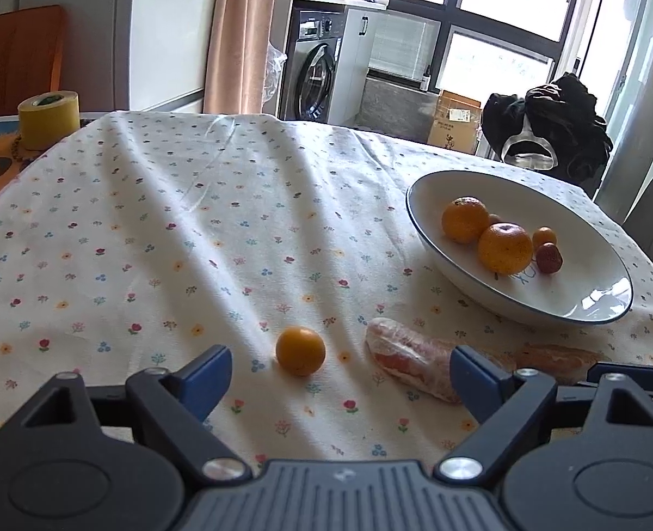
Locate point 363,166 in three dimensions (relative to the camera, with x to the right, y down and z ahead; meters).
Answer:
(0.040, -0.107, 0.431)

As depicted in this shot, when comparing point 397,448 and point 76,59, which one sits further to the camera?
point 76,59

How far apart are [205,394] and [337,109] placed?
2.437 metres

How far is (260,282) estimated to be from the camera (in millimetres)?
263

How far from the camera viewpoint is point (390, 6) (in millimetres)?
2400

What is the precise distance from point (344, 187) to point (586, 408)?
0.326m

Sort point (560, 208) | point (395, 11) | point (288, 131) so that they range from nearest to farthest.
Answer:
point (560, 208)
point (288, 131)
point (395, 11)

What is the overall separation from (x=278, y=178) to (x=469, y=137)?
2257 millimetres

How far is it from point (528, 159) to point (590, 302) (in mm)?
1019

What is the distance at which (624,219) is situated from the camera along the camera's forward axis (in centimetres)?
110.6

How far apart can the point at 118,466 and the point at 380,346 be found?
17.6 centimetres

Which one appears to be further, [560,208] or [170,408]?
[560,208]

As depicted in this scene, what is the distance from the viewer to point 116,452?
0.060 m

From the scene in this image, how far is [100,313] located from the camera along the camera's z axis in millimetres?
211

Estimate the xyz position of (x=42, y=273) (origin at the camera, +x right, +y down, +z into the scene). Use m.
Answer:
(-0.191, 0.007, 0.224)

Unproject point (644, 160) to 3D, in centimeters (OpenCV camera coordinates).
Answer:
(105.3, -34.2, 100.2)

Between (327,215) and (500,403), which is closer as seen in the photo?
(500,403)

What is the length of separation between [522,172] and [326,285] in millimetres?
418

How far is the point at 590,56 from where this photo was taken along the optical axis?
1592 millimetres

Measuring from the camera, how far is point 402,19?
2431 mm

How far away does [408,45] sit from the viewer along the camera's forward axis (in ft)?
8.328

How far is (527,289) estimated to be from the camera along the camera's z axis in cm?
29.5

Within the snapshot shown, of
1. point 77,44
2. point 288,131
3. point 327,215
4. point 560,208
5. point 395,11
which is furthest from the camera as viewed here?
point 395,11
